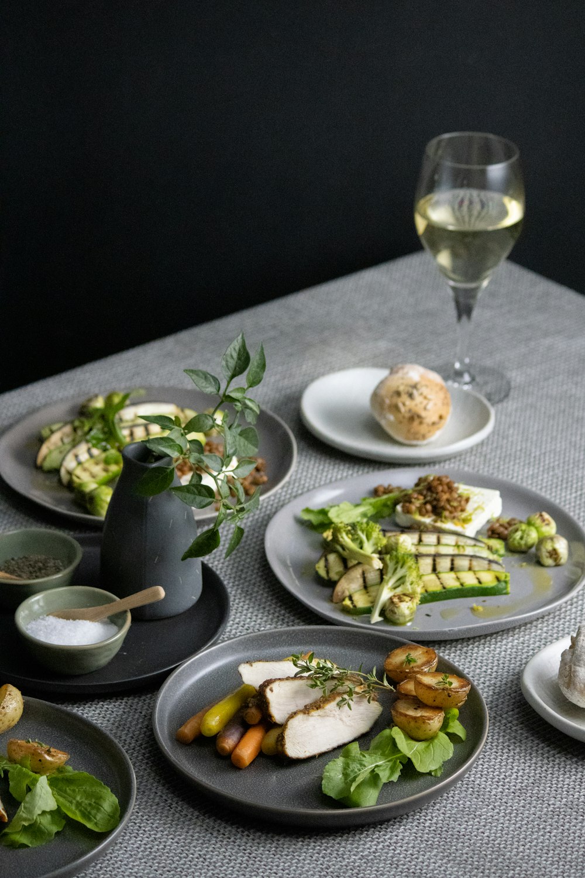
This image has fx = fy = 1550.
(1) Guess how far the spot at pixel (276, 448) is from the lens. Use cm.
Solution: 139.7 centimeters
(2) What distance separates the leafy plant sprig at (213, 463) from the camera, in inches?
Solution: 41.7 inches
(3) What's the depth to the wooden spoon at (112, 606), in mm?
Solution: 1100 millimeters
